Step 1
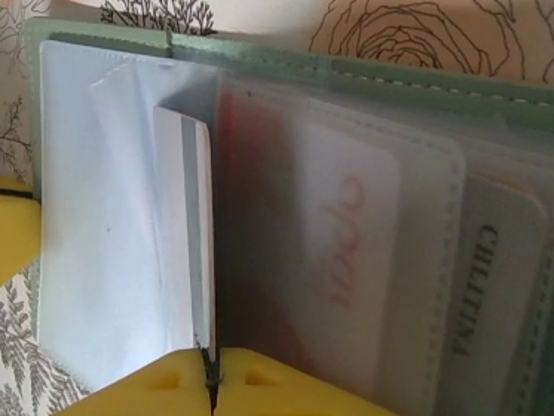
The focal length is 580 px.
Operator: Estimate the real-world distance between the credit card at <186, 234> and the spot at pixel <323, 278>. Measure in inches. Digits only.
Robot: 1.2
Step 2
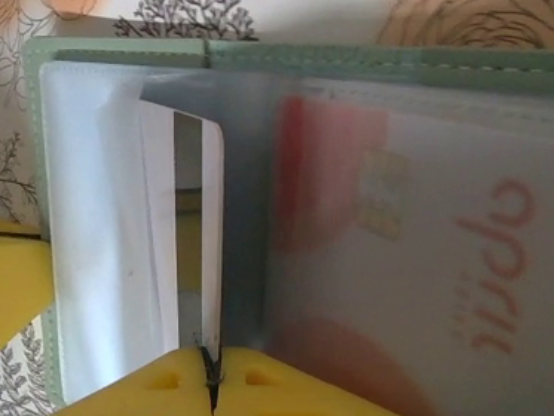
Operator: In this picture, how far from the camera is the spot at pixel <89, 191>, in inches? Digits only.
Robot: 5.5
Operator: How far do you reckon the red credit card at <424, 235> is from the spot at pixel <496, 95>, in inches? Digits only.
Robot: 0.8
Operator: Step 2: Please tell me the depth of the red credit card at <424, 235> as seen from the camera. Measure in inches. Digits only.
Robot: 3.3
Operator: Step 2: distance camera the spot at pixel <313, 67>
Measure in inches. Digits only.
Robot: 3.9
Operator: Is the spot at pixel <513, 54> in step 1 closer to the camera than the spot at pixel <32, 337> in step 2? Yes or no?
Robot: yes
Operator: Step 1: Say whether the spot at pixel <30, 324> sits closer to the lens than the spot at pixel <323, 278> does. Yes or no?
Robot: no
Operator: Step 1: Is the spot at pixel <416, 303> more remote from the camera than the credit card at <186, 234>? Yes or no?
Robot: no
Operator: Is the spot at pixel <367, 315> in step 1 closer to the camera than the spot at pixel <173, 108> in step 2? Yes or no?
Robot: yes
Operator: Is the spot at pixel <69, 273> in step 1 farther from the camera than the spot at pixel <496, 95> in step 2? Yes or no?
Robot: yes
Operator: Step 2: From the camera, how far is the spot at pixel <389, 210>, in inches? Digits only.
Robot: 3.4
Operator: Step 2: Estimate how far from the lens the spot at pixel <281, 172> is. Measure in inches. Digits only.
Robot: 4.0
